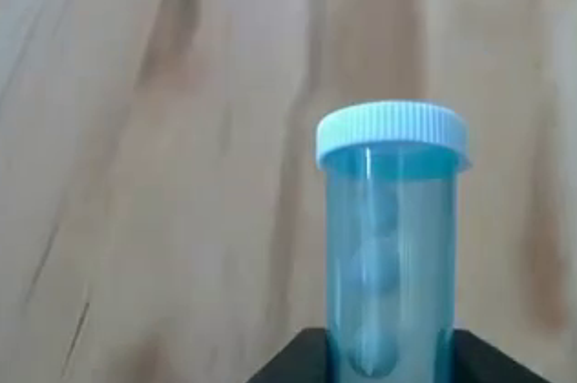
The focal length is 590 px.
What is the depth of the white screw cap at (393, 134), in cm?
10.2
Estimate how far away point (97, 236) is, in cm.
14.9
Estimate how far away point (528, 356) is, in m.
0.166
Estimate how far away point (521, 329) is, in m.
0.169
